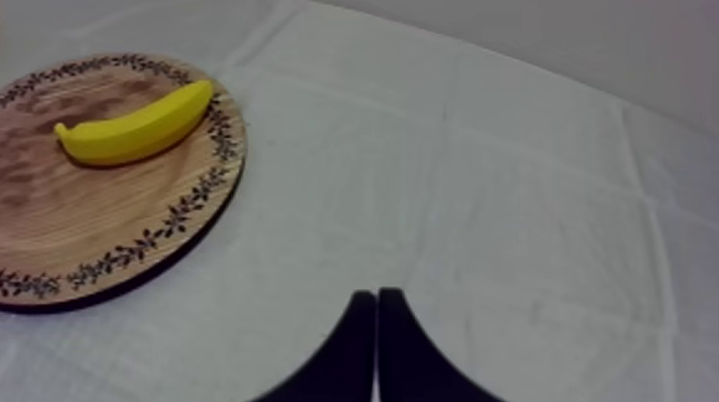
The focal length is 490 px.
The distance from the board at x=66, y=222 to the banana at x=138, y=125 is 92 millimeters.
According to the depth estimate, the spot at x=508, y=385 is 282 millimeters from the camera.
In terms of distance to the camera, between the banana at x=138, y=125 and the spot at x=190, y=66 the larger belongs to the spot at x=190, y=66.
